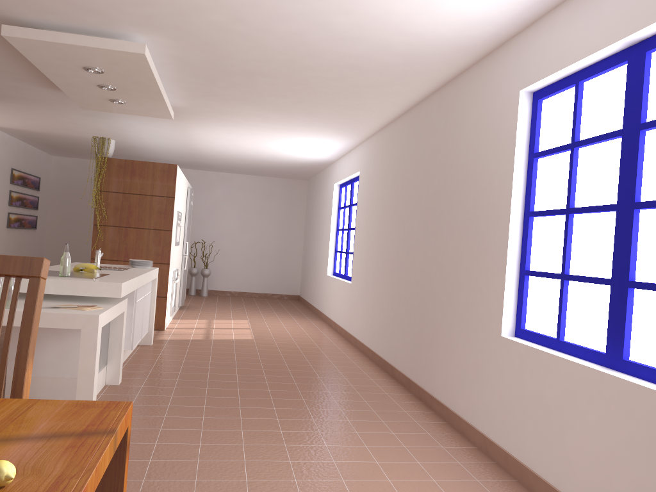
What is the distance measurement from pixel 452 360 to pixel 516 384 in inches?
34.1

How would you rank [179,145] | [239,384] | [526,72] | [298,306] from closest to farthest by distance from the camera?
[526,72], [239,384], [179,145], [298,306]

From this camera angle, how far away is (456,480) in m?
2.92

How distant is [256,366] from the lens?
523cm

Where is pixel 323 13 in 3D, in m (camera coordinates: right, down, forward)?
(-0.02, -1.35, 3.29)

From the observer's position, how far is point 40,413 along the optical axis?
124 centimetres

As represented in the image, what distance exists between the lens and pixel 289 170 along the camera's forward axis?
10.4 meters

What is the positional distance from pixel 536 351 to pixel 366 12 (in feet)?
6.83

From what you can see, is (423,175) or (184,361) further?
(184,361)

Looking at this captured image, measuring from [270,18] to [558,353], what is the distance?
2.49m

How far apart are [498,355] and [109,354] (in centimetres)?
278

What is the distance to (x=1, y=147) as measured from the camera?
8.51m

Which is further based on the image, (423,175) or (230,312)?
(230,312)

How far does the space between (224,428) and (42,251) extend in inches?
348

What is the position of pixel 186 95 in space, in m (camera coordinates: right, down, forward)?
(-1.36, -1.45, 5.45)

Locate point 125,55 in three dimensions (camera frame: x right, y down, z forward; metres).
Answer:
(-1.39, -1.31, 3.91)

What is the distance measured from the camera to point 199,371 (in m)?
4.88

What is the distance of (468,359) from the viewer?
12.2 ft

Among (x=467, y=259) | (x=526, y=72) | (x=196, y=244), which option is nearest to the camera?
(x=526, y=72)

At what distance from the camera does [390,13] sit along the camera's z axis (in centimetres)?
323

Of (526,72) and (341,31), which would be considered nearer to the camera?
(526,72)

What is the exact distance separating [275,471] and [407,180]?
3121 millimetres

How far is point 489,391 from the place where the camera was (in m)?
3.40
